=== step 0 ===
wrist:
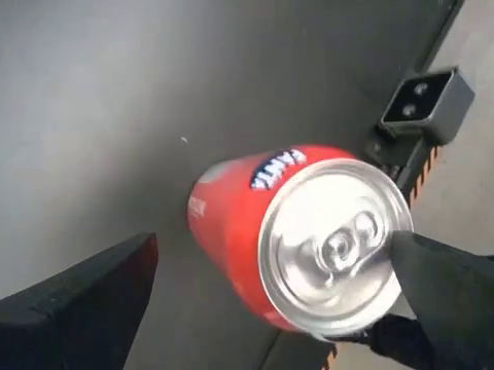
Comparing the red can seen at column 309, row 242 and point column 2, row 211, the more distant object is point column 2, row 211.
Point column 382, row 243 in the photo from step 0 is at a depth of 10.6 cm.
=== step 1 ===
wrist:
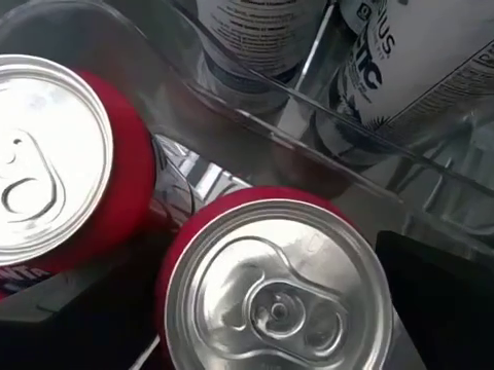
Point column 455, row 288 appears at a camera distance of 7.3 cm.
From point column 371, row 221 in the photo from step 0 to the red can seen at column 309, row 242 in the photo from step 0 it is 2.2 cm.
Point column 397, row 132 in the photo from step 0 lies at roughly 24.0 cm from the camera.
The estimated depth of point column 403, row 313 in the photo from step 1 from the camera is 9.3 cm.
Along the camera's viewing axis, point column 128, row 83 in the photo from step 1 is 22.6 cm out.
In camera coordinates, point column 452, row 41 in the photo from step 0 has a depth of 27.8 cm.
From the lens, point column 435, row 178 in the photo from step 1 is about 21.9 cm away.
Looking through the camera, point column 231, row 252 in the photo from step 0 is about 10.7 cm away.
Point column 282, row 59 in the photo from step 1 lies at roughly 15.2 cm from the camera.
